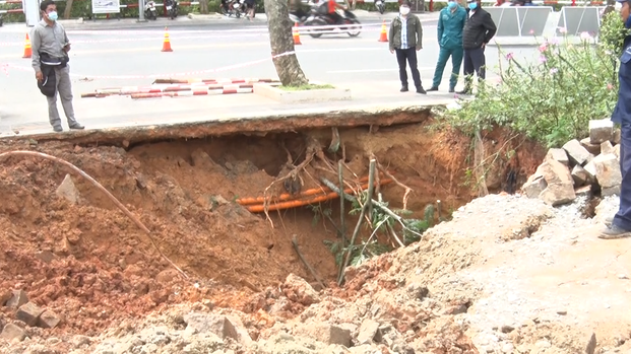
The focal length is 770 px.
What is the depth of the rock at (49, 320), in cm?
550.4
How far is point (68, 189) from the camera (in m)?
7.94
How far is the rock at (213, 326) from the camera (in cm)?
458.6
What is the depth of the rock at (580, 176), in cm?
690.2
